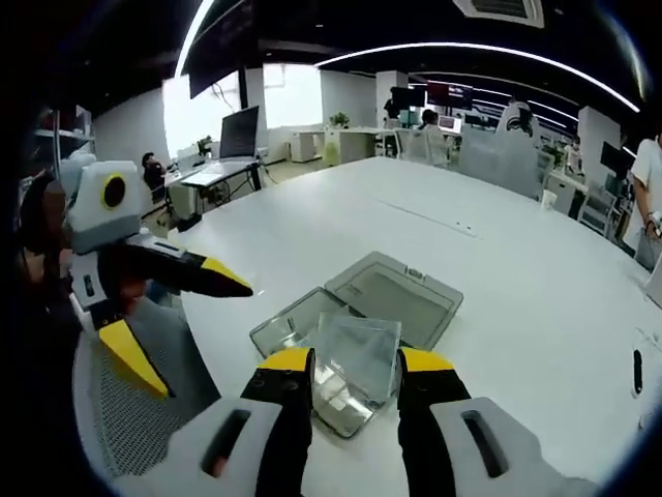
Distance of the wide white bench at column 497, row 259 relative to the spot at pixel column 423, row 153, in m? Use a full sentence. The spot at pixel column 423, row 153 and the wide white bench at column 497, row 259 are 1.9 m apart.
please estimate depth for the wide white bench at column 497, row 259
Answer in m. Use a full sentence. In camera coordinates, the wide white bench at column 497, row 259 has a depth of 0.4 m.
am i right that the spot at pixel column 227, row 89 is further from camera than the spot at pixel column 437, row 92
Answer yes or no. Yes.
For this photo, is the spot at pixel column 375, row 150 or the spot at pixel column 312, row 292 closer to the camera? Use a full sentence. For the spot at pixel column 375, row 150 versus the spot at pixel column 312, row 292, closer to the camera is the spot at pixel column 312, row 292.
